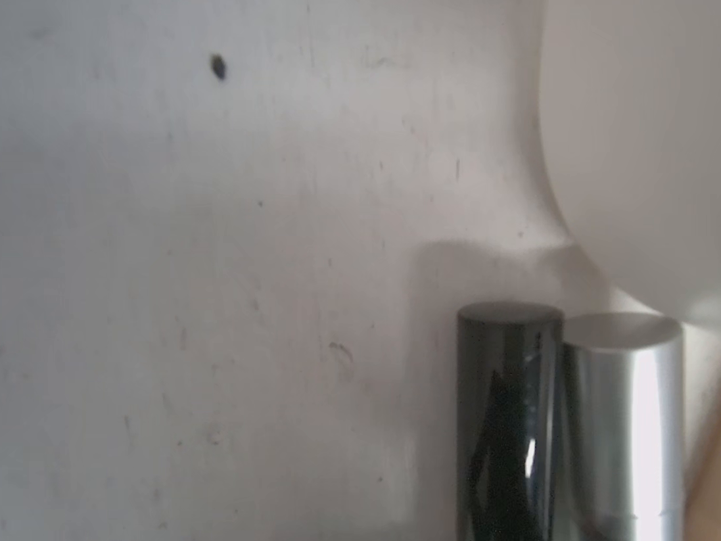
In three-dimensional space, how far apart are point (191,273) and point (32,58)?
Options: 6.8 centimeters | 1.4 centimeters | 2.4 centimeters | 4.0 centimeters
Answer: 4.0 centimeters
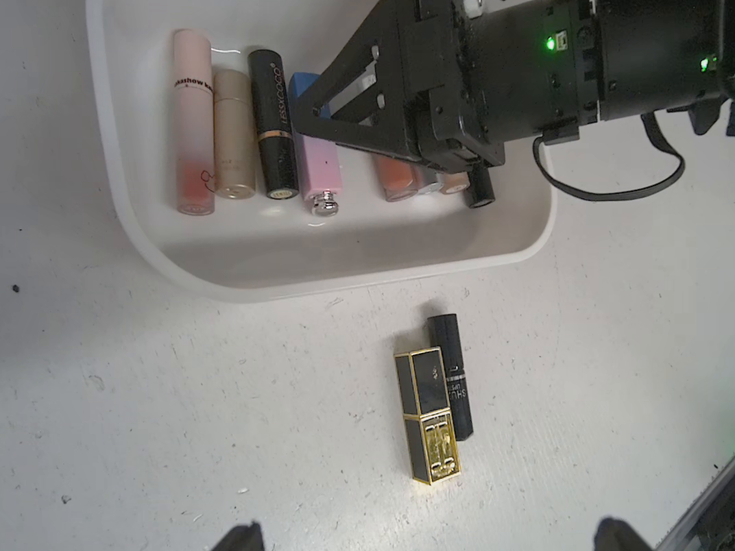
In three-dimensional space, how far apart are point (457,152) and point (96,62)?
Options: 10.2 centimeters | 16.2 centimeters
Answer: 16.2 centimeters
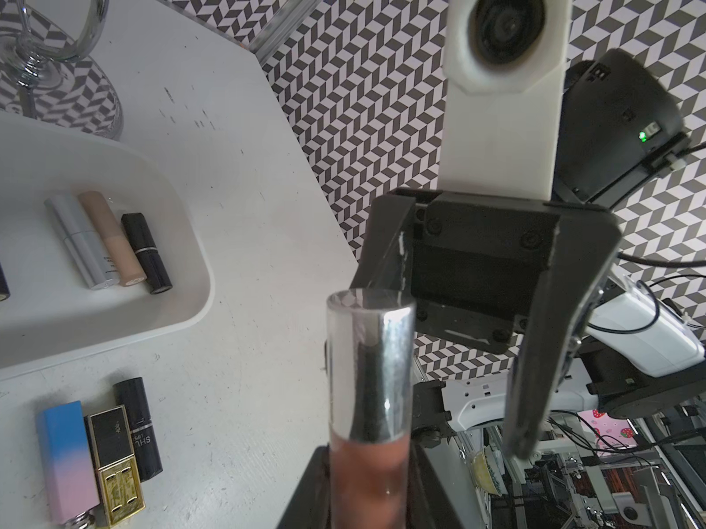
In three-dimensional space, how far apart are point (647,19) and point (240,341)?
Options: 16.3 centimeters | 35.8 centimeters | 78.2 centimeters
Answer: 78.2 centimeters
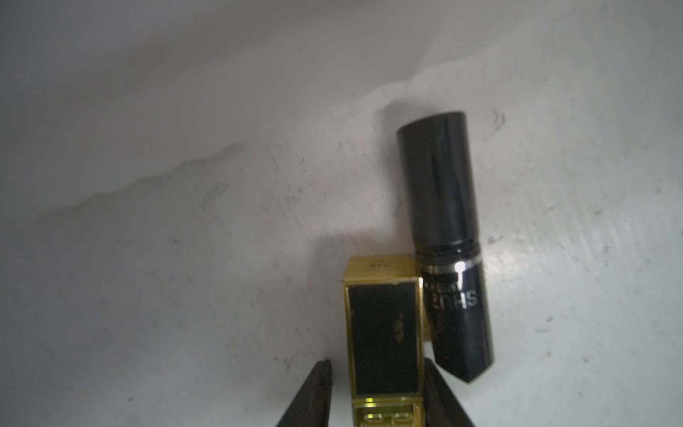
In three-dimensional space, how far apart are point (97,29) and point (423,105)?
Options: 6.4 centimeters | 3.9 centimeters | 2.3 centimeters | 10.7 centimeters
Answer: 10.7 centimeters
